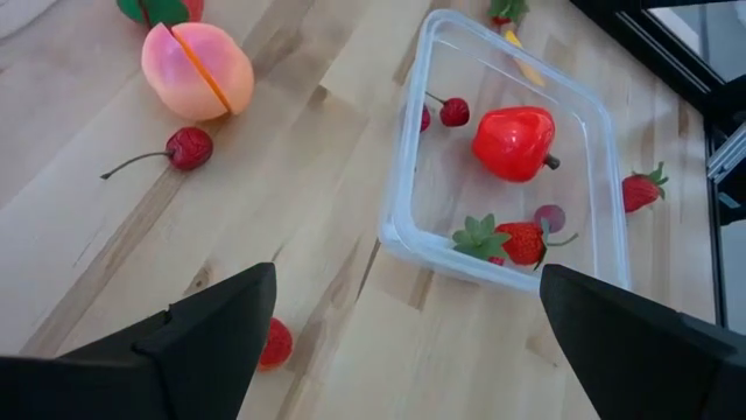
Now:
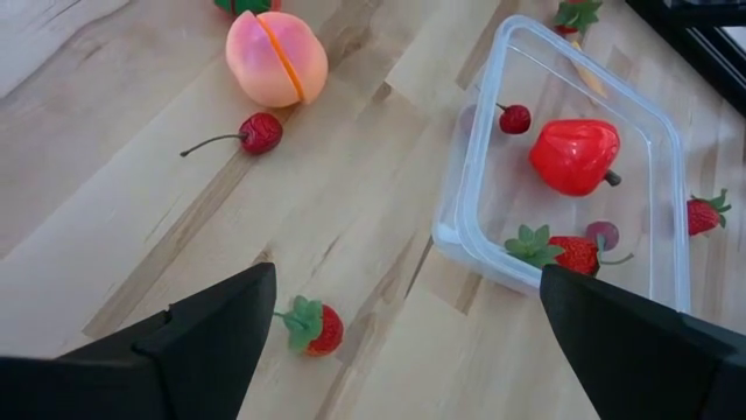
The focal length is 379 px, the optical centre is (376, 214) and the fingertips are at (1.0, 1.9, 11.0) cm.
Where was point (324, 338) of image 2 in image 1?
[271, 351]
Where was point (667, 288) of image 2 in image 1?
[610, 265]
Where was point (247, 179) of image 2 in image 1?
[180, 196]
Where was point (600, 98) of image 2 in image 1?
[535, 86]
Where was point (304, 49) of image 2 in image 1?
[226, 60]
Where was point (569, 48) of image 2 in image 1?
[498, 39]
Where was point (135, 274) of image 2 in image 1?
[63, 305]
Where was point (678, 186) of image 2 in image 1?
[613, 165]
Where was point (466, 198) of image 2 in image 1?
[399, 197]
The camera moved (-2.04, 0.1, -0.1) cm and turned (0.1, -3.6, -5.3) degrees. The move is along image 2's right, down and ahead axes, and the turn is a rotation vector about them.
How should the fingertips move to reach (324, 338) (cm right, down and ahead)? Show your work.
Match in image 1: (271, 351)
Lens distortion: small
Without the rotation = (271, 351) rotated by (-0.1, 3.6, 5.3) degrees = (284, 340)
Shift in x = 284 - 324 = -40 px
Pixels from centre = 284 - 376 = -92 px
Depth = (focal length · move right - pixels from centre · move ahead) / shift = (379 · (-2.04) - (-92) · (-0.1)) / (-40) = (-773.16 - 9.2) / (-40) = -782.36 / (-40) = 19.6 cm
Right of the camera = (x - centre x) · depth / focal length = (324 - 376) · 19.6 / 379 = -2.7 cm
Down from the camera = (y - centre y) · depth / focal length = (338 - 214) · 19.6 / 379 = 6.4 cm
From the fingertips = (right, down, depth) - fingertips = (-2.7, 6.4, 19.6) - (1.0, 1.9, 11.0) = (-3.7, 4.5, 8.6) cm
If I closed now, would that point be between the fingertips? no
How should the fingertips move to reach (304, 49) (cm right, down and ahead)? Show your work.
Match in image 1: (226, 60)
Lens distortion: small
Without the rotation = (226, 60) rotated by (-0.1, 3.6, 5.3) degrees = (267, 52)
Shift in x = 267 - 304 = -37 px
Pixels from centre = 267 - 376 = -109 px
Depth = (focal length · move right - pixels from centre · move ahead) / shift = (379 · (-2.04) - (-109) · (-0.1)) / (-37) = (-773.16 - 10.9) / (-37) = -784.06 / (-37) = 21.2 cm
Right of the camera = (x - centre x) · depth / focal length = (304 - 376) · 21.2 / 379 = -4.0 cm
Down from the camera = (y - centre y) · depth / focal length = (49 - 214) · 21.2 / 379 = -9.2 cm
From the fingertips = (right, down, depth) - fingertips = (-4.0, -9.2, 21.2) - (1.0, 1.9, 11.0) = (-5.0, -11.1, 10.2) cm
If I closed now, would that point be between the fingertips? no
